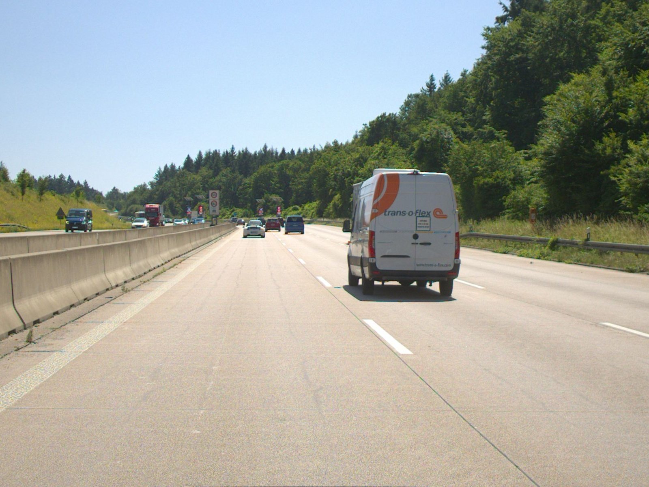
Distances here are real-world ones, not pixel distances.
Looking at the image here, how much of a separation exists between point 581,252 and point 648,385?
1755 inches

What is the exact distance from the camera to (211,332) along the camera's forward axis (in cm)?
2017

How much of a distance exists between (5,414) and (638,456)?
5148mm

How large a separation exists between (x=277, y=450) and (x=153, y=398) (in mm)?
3111

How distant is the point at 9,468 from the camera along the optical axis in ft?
29.5

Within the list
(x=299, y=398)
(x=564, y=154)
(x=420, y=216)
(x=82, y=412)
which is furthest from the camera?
(x=564, y=154)

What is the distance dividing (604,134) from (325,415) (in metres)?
65.2

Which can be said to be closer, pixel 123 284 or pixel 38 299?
pixel 38 299

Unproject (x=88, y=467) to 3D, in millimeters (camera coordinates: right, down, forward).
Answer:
(-1524, 1434, 8949)

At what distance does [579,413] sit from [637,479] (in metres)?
3.06

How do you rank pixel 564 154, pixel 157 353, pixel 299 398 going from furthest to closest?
pixel 564 154 → pixel 157 353 → pixel 299 398

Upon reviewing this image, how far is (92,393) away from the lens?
12965 mm

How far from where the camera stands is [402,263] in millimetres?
27174

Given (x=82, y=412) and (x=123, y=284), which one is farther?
(x=123, y=284)

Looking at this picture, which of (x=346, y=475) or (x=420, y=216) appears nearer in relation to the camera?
(x=346, y=475)

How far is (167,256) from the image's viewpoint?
153ft

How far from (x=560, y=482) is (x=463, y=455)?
1162mm

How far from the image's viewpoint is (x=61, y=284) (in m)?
22.9

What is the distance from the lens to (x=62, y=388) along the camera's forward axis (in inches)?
525

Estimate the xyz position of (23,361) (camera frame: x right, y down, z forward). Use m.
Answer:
(-3.42, 1.34, 15.74)

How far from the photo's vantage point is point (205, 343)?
723 inches

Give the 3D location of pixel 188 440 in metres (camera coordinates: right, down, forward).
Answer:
(-0.99, 1.43, 10.12)

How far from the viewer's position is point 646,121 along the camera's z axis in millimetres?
72733
